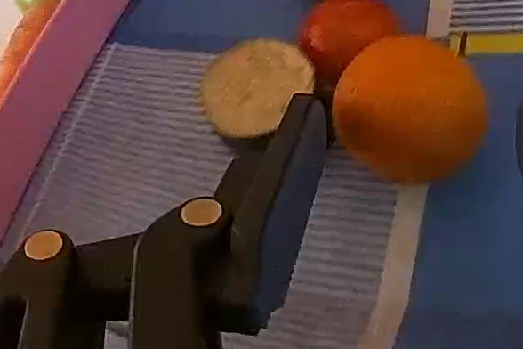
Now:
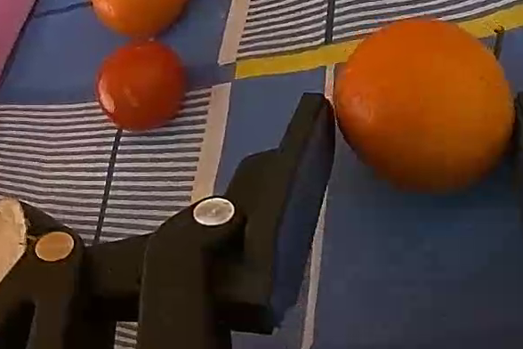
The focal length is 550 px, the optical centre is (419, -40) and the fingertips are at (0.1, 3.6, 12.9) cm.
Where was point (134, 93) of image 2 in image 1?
[354, 47]
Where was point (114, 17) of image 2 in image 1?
out of view
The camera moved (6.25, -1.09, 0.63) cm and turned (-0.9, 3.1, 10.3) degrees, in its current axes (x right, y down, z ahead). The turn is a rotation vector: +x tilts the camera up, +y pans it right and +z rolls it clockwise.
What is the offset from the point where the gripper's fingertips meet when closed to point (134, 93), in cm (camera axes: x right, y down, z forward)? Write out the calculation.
In image 1: (354, 47)
Lens distortion: too large to triangulate
Depth by eye: about 14.7 cm
Right of the camera: about -8.6 cm
Down from the camera: about 4.0 cm
Offset = (right, down, depth) - fingertips = (-8.6, 4.0, 14.7) - (0.1, 3.6, 12.9) = (-8.7, 0.4, 1.8) cm
Between the fingers? no
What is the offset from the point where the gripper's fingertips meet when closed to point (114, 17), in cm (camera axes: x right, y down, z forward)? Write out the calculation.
In image 1: out of view, so can't triangulate
Depth by eye: about 17.3 cm
Right of the camera: about -10.8 cm
Down from the camera: about 2.0 cm
Offset = (right, down, depth) - fingertips = (-10.8, 2.0, 17.3) - (0.1, 3.6, 12.9) = (-10.9, -1.6, 4.4) cm
Between the fingers? no
